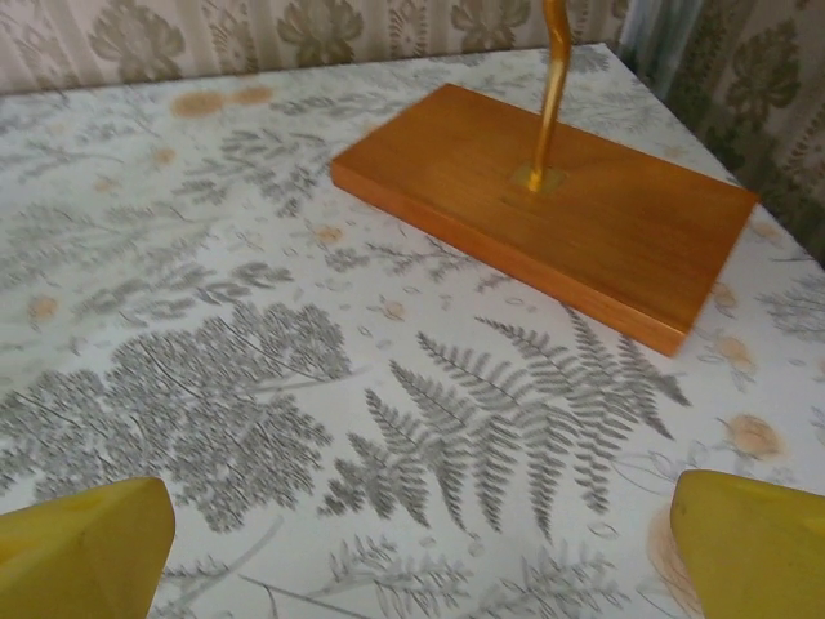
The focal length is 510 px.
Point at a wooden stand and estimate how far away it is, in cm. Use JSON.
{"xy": [554, 208], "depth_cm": 26.7}
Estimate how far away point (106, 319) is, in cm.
24.2
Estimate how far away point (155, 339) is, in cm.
23.4
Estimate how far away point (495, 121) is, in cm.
32.0
